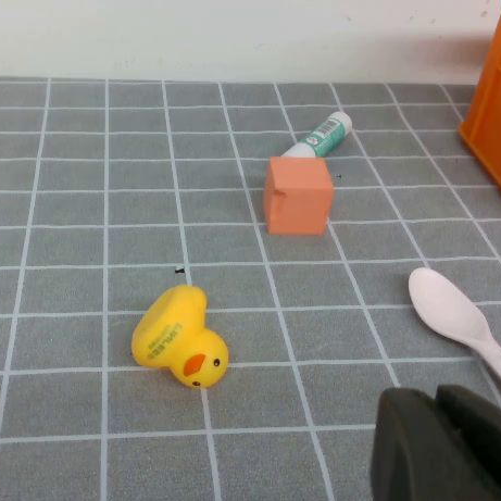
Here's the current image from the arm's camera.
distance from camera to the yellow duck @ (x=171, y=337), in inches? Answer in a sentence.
The estimated depth of the yellow duck @ (x=171, y=337) from the camera is 12.1 in.
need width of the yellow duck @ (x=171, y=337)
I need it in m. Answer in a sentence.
The yellow duck @ (x=171, y=337) is roughly 0.046 m across.
